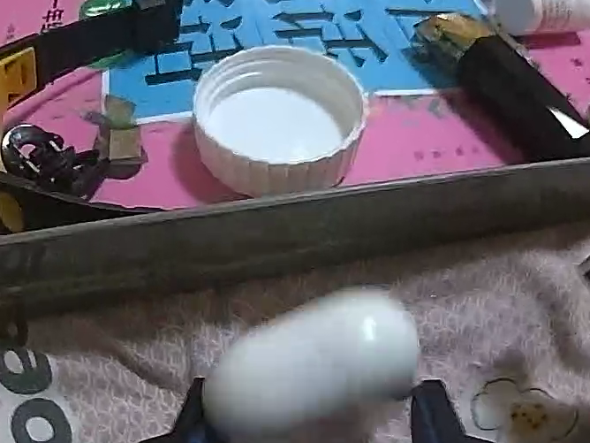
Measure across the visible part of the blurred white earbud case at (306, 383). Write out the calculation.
Physical size ≈ 4.7 cm
Edge pixels: (214, 428), (416, 331)
Apparent size = √((416 − 214)² + (428 − 331)²) = 224 px
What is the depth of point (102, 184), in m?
0.151
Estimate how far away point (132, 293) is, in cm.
13.6
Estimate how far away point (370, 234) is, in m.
0.143
